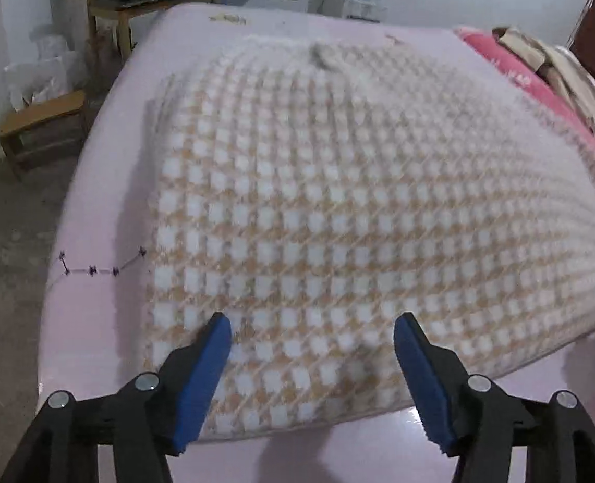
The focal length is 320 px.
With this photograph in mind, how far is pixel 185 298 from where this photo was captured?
11.3 cm

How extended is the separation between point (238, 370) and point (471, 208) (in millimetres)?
139

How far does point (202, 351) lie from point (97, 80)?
1520 mm

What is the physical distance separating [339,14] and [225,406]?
173.1 centimetres

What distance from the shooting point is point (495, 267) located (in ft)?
0.474

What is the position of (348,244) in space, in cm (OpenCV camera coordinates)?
(2.2, 0.1, 13.9)

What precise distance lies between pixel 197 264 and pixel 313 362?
58 millimetres

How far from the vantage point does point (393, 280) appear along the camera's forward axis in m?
0.139

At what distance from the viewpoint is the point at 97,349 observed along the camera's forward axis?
0.126m

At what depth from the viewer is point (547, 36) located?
1.621 metres

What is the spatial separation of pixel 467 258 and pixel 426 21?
2055 mm

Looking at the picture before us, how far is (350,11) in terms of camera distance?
1286mm

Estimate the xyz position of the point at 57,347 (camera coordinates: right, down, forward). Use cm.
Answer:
(-12.2, 5.3, 12.1)

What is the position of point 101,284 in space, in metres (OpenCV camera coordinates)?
(-0.104, 0.023, 0.146)

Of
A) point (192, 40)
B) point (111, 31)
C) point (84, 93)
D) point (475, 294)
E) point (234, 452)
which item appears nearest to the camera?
point (234, 452)

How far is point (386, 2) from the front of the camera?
4.527 feet

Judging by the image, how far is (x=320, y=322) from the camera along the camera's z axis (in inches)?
4.96

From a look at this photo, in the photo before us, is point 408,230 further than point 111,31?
No

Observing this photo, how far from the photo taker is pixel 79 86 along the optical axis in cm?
101.9

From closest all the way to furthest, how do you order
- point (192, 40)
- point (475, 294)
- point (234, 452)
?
1. point (234, 452)
2. point (475, 294)
3. point (192, 40)

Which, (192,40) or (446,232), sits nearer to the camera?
(446,232)

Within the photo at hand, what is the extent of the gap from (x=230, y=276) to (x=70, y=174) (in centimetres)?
95.9

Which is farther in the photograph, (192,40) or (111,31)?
(111,31)
